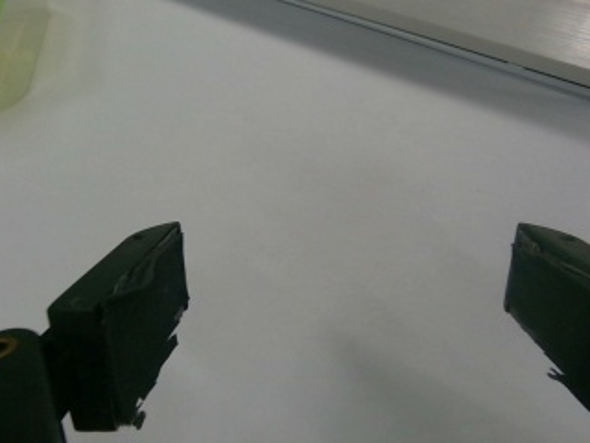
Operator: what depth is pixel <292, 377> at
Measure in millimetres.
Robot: 151 mm
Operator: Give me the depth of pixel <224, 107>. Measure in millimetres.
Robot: 239 mm
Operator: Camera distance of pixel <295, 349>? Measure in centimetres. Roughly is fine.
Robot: 16 cm
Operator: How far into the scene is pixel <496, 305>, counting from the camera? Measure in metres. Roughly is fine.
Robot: 0.16 m
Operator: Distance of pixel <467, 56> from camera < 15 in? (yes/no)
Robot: Yes
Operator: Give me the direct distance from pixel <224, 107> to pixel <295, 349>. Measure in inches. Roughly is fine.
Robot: 6 in
